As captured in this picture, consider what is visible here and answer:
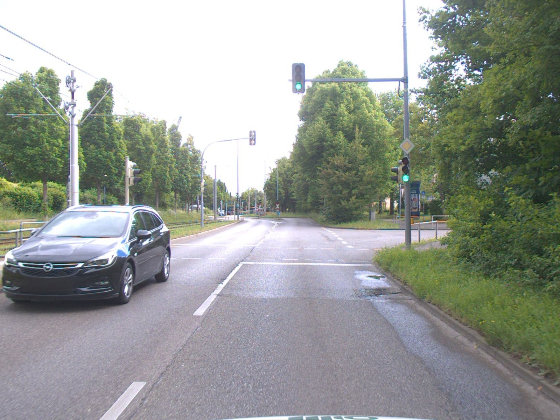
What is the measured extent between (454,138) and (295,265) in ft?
16.9

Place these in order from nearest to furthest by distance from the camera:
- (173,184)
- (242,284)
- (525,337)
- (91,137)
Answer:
(525,337), (242,284), (91,137), (173,184)

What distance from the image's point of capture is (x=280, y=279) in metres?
12.1

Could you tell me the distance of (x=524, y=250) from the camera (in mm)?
9337

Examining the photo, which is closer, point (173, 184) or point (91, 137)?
point (91, 137)

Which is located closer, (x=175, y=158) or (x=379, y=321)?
(x=379, y=321)

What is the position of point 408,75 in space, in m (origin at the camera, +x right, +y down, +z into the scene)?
(4.42, -4.39, 19.24)

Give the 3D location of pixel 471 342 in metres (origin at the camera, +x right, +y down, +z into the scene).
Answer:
(2.25, 1.48, 6.55)

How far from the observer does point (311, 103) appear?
6122 cm

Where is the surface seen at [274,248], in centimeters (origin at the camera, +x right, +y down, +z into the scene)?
(-22, 140, 2167)

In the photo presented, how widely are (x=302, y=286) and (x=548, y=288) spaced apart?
450cm

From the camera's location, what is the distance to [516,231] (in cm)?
996

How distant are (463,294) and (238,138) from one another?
31.8 m

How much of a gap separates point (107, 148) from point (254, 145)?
15215mm

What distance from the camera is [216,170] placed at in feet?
253

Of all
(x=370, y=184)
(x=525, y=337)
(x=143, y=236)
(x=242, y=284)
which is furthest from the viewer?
(x=370, y=184)

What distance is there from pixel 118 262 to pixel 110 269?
151 millimetres

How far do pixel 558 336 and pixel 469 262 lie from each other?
6.33 metres

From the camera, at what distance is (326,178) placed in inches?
2262

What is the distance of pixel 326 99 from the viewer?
56907mm

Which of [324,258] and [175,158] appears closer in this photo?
[324,258]

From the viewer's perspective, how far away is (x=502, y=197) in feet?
41.8

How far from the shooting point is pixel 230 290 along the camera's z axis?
10.4 meters
